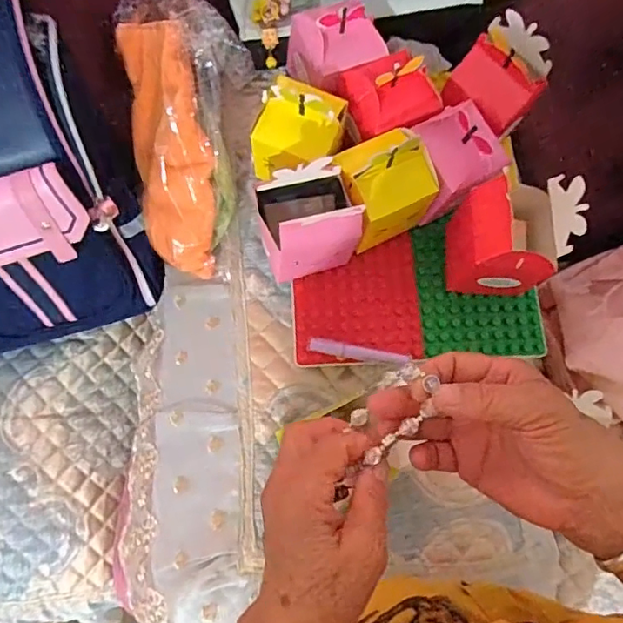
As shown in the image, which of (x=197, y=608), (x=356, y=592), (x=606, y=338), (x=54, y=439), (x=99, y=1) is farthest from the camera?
(x=54, y=439)

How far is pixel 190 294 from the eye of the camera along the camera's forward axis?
65.1 centimetres

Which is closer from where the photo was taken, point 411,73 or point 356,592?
point 356,592

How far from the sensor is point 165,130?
22.37 inches

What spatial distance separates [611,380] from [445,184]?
0.34 metres

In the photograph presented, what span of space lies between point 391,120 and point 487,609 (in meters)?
0.46

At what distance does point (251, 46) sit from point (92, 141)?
9.13 inches

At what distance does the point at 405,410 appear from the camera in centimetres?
31.7

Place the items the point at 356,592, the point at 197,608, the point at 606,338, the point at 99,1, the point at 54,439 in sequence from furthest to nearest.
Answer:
1. the point at 54,439
2. the point at 606,338
3. the point at 99,1
4. the point at 197,608
5. the point at 356,592

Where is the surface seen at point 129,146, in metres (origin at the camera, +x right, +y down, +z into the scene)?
(-0.232, -0.210, 0.688)

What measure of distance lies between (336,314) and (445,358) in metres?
0.28

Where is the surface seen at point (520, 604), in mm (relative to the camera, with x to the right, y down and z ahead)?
(146, 204, 377)

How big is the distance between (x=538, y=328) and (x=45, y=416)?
26.44 inches

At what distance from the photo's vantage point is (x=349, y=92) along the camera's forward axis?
0.59 metres

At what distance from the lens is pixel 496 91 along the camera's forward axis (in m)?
0.57

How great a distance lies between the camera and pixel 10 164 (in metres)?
0.59

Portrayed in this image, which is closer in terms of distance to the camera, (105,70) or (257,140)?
(257,140)

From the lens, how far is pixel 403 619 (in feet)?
1.23

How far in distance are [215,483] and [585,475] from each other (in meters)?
0.39

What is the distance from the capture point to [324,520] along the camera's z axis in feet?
0.95

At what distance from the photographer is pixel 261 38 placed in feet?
2.21

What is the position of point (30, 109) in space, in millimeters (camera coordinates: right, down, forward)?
(-299, -215, 574)
